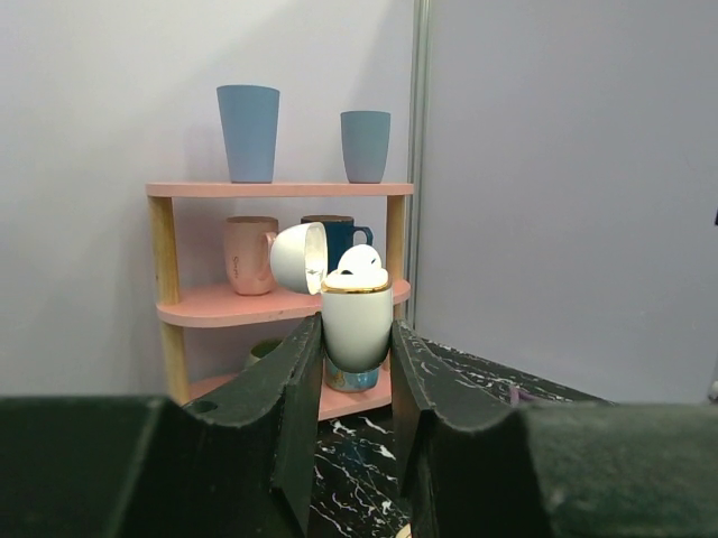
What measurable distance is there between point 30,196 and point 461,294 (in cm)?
81.2

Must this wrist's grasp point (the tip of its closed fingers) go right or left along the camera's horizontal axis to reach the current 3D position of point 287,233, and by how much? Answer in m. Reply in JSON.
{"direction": "left", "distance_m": 0.021}

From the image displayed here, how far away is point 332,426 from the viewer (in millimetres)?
661

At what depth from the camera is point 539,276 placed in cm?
86.8

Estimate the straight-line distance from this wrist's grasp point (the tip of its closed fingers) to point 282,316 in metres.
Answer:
0.459

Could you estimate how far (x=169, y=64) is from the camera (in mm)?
645

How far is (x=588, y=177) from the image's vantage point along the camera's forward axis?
777mm

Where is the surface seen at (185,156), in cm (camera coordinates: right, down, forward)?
(-27.4, -18.3, 68.2)

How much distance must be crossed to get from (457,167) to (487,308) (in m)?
0.321

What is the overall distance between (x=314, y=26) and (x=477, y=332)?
712 millimetres

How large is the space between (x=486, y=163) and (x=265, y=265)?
0.544 metres

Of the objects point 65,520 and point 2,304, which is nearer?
point 65,520

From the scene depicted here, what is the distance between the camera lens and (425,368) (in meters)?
0.097

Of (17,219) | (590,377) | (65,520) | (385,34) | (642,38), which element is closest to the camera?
(65,520)

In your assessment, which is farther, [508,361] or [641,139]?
[508,361]

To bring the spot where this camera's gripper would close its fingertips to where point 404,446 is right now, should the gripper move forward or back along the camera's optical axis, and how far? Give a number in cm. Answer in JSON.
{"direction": "back", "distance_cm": 5.5}

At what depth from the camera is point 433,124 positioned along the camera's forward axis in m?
1.005

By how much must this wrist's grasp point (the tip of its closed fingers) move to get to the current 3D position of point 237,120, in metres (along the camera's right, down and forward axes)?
(-0.165, -0.227, 0.442)

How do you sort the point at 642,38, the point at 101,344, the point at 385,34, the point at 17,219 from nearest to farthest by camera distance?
the point at 17,219, the point at 101,344, the point at 642,38, the point at 385,34

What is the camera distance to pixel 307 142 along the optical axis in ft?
2.743

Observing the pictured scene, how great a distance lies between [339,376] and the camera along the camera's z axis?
0.701 m

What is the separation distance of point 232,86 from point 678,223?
70.5 cm

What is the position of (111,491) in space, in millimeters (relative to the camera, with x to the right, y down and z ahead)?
(-17, 15, 30)

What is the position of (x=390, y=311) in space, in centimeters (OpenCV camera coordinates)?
(0.9, 1.2, 13.7)

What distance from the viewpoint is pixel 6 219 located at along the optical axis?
0.537m

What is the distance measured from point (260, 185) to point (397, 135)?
54.4 cm

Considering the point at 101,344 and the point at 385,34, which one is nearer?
the point at 101,344
